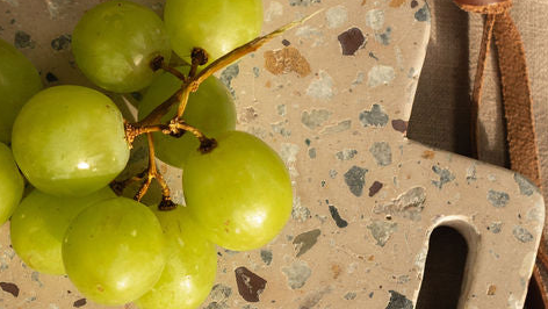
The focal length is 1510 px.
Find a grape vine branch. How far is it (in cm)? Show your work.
Position in the image: (182, 102)
Edge pixels: (121, 186), (316, 9)
Span in the image = sqrt((316 - 121)^2 + (186 - 9)^2) = 263 px
Real span ≈ 5.6 cm
Distance = focal length * real span / span in the image = 1510 * 5.6 / 263 = 32.2 cm
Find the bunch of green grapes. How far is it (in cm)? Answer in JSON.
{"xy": [113, 146], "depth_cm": 31.9}
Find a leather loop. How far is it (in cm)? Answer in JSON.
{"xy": [525, 164], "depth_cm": 38.4}
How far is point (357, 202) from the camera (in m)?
0.36
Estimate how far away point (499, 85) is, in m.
0.39
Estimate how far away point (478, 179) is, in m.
0.36
